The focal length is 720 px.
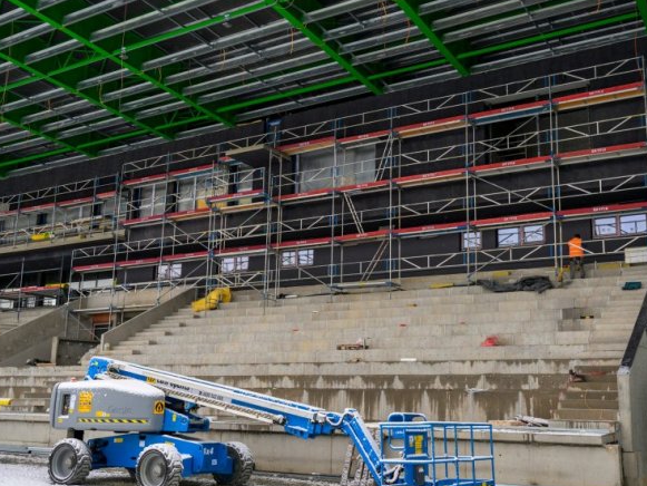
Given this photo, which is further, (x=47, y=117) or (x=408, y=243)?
(x=47, y=117)

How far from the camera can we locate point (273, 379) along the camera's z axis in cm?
1790

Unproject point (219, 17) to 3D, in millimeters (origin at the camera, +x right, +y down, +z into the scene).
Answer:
(-3205, -7027, 22541)

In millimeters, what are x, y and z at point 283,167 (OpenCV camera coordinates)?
(-1559, -2968, 28404)

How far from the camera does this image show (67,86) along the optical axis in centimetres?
2728

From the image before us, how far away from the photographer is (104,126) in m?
32.4

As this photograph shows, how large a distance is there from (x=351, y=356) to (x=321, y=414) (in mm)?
6798

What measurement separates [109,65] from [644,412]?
71.3ft

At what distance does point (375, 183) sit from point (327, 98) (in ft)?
16.2

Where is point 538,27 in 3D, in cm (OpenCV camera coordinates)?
(684, -686, 2237)

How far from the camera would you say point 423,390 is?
15271mm

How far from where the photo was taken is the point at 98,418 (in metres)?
13.5

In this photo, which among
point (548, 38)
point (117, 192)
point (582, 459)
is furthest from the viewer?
point (117, 192)

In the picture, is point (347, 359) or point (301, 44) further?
point (301, 44)

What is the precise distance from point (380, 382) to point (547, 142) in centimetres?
1092

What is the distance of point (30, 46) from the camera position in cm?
2553

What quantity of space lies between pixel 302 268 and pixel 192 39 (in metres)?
8.96

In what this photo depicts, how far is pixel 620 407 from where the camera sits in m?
12.9

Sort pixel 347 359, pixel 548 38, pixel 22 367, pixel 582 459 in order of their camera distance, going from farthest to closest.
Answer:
pixel 22 367 → pixel 548 38 → pixel 347 359 → pixel 582 459

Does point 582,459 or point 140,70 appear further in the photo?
point 140,70

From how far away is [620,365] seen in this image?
45.1 ft

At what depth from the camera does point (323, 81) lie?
87.8ft

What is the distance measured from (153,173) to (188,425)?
802 inches
